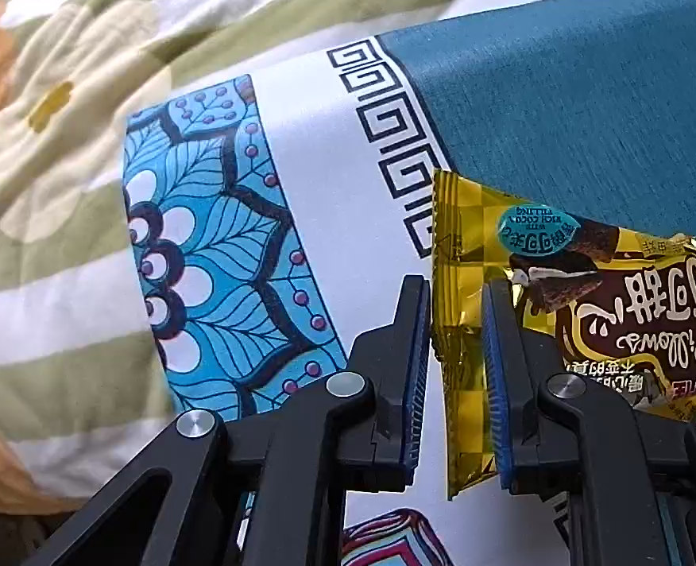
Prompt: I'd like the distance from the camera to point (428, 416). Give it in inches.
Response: 6.3 in

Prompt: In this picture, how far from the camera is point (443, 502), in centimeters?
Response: 15.5 cm

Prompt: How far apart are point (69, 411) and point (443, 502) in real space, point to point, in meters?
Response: 0.366 m

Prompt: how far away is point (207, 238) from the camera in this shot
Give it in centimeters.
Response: 18.0 cm

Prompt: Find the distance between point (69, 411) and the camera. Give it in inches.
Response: 15.1 in

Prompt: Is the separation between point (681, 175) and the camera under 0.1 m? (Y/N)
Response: N

